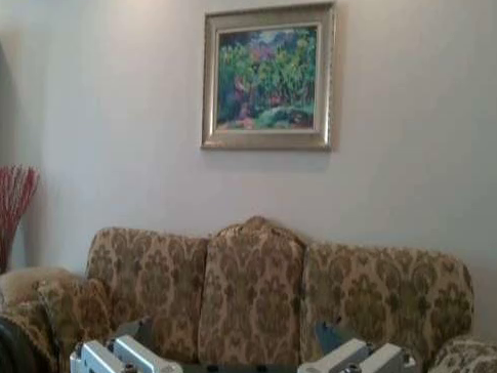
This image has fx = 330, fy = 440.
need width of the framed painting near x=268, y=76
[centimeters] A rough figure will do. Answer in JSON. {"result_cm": 80}
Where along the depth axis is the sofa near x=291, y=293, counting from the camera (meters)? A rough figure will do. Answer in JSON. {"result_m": 1.74}
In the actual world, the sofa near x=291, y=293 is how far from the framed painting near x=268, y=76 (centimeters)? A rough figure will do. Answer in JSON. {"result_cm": 102}
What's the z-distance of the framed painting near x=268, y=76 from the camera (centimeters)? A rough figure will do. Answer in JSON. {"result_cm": 208}
